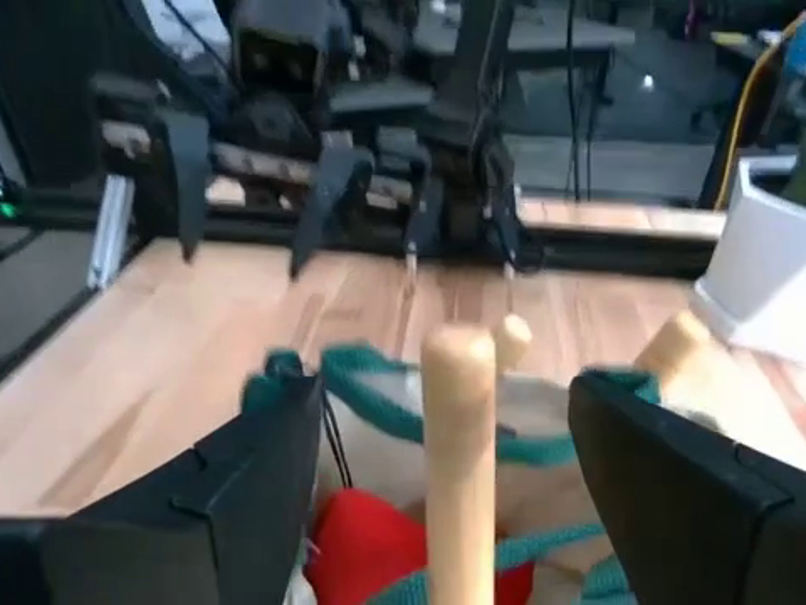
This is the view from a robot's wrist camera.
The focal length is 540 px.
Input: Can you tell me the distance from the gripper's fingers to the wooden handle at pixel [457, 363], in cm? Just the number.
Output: 0.6
